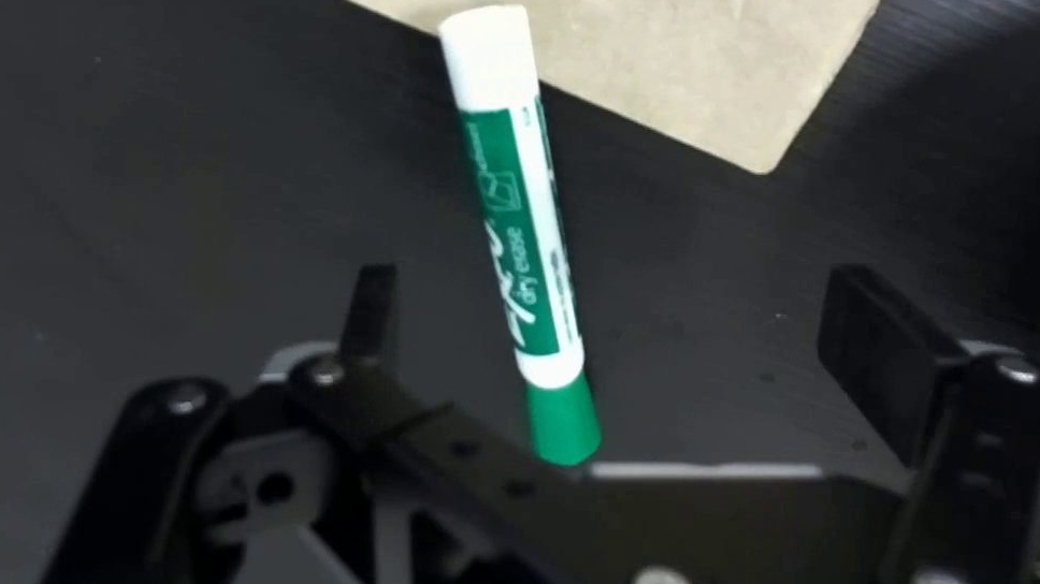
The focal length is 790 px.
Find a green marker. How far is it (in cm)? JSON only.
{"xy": [484, 34], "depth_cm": 15.7}
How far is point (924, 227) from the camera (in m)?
0.192
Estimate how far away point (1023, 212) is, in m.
0.188
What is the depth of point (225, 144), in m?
0.190
